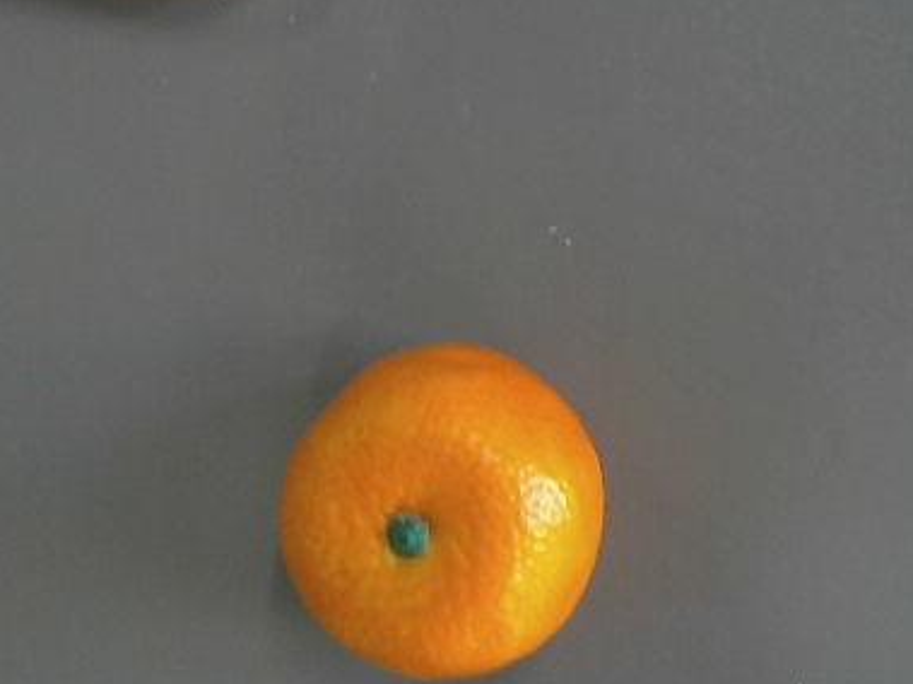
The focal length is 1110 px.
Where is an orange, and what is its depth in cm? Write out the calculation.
Pixel: (442, 526)
Endpoints: (330, 631), (563, 397)
Span in the image = sqrt((563 - 330)**2 + (631 - 397)**2) = 330 px
Physical span ~ 7.2 cm
Depth = focal length * physical span / span in the image = 1110 * 7.2 / 330 = 24.2 cm
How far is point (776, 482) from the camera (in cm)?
27.5
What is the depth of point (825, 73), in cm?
27.4
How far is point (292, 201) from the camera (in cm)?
29.1
